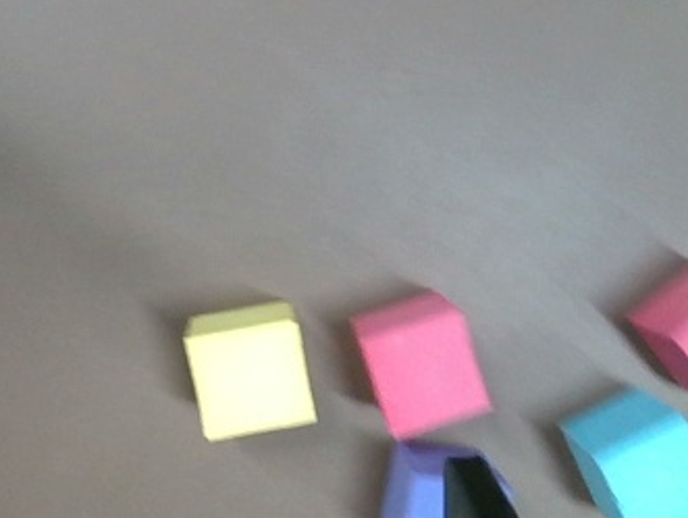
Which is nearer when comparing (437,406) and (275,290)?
(437,406)

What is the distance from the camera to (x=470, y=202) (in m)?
0.526

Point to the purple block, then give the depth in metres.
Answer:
(425, 502), 0.485 metres

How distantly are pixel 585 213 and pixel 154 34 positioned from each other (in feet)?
0.980

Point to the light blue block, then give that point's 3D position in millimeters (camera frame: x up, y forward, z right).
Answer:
(645, 467), at (-119, 500, 174)

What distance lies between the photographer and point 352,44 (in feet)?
1.651

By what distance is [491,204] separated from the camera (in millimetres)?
528

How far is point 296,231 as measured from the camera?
1.693 ft

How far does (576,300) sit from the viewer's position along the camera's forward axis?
1.783 ft

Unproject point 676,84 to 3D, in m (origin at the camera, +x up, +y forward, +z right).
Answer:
(0.113, 0.530, 0.213)

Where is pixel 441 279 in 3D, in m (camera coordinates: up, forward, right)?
(-0.012, 0.531, 0.062)

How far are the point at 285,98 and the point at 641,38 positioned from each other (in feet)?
0.759

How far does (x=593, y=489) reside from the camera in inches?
21.64

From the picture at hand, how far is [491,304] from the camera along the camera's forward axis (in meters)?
0.538

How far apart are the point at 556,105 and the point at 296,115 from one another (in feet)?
0.547

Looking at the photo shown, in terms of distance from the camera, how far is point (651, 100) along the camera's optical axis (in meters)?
0.530

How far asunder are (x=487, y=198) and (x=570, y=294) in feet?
0.273

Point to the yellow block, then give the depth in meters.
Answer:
[252, 369], 0.463 meters

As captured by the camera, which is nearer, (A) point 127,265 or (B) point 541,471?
(A) point 127,265

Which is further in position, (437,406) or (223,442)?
(223,442)
